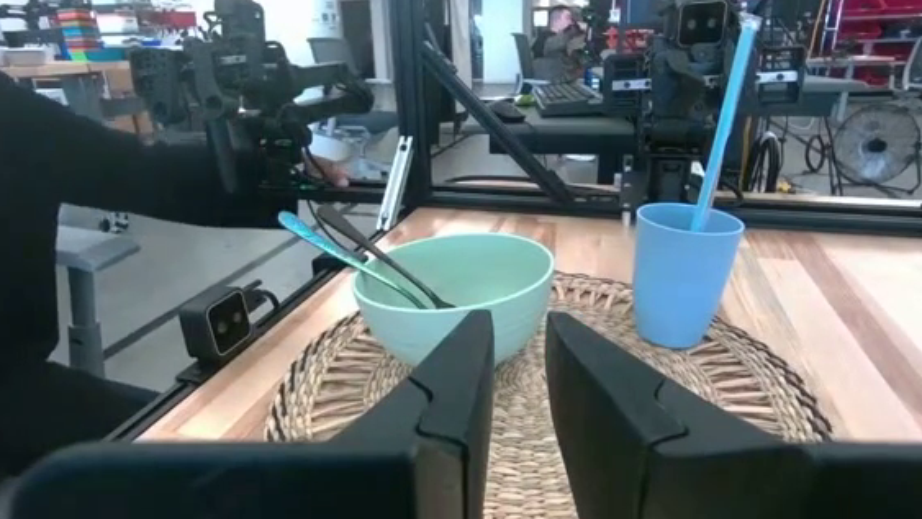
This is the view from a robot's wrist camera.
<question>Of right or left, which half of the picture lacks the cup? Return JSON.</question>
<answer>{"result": "left"}</answer>
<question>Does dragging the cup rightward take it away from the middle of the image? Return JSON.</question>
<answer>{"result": "yes"}</answer>
